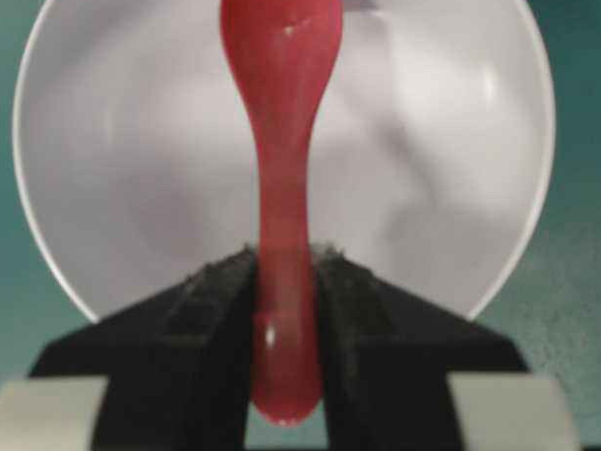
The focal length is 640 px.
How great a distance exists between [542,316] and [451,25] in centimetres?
13.1

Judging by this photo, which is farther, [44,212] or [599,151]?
[599,151]

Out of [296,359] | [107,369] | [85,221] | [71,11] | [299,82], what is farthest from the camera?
[85,221]

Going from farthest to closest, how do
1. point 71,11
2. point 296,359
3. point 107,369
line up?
point 71,11 → point 296,359 → point 107,369

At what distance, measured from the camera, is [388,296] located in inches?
4.20

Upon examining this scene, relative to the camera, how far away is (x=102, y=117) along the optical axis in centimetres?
22.0

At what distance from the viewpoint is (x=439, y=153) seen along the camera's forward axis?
21.9 centimetres

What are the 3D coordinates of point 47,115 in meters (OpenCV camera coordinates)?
(-0.079, -0.034, 0.200)

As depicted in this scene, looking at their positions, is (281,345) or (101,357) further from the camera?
(281,345)

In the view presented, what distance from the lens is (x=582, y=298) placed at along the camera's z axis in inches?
10.26

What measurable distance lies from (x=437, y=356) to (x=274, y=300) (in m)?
0.069

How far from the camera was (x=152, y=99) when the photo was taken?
0.232 metres

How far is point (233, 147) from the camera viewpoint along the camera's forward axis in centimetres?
24.4

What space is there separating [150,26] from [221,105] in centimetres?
4.0

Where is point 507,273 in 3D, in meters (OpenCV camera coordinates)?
(0.061, 0.014, 0.188)

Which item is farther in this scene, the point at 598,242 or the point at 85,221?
the point at 598,242

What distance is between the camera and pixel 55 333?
0.290 m

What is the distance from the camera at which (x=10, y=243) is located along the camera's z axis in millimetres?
278

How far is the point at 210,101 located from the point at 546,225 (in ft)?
0.456

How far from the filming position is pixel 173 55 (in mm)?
227

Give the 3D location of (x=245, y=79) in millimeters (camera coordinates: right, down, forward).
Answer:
(-14, -38, 166)

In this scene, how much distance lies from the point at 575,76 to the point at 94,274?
18.5cm

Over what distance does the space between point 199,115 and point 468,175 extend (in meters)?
0.101
